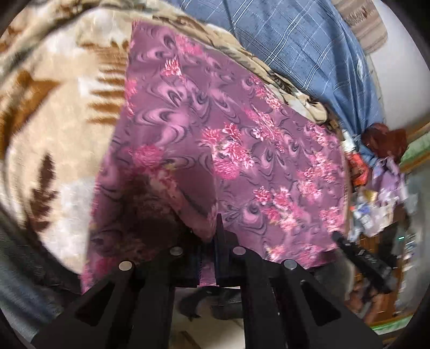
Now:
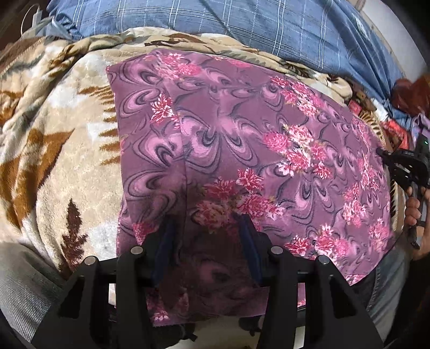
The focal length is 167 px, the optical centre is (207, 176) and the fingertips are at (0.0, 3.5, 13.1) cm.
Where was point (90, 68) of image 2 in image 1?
[97, 24]
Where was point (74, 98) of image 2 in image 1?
[72, 50]
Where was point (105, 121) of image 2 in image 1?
[98, 80]
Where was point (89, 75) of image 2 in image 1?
[94, 31]
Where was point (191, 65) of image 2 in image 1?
[195, 47]
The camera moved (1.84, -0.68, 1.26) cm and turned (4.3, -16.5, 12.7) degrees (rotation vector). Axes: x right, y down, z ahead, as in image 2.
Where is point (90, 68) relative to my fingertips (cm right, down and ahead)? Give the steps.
Match in image 1: (97, 24)
Lens distortion: too large to triangulate
Depth ≈ 15.8 cm
Right of the camera ≈ -17.1 cm
Down from the camera ≈ -15.7 cm
From the fingertips = (right, down, depth) − fingertips = (-17.1, -15.7, 15.8) − (0.0, 3.5, 13.1) = (-17.1, -19.2, 2.7) cm
If I closed now, would that point be between the fingertips? no
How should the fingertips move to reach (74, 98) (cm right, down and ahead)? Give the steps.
Match in image 1: (72, 50)
Lens distortion: too large to triangulate
Depth ≈ 14.8 cm
Right of the camera ≈ -17.5 cm
Down from the camera ≈ -10.2 cm
From the fingertips = (right, down, depth) − fingertips = (-17.5, -10.2, 14.8) − (0.0, 3.5, 13.1) = (-17.5, -13.7, 1.7) cm
If I closed now, would that point be between the fingertips? no
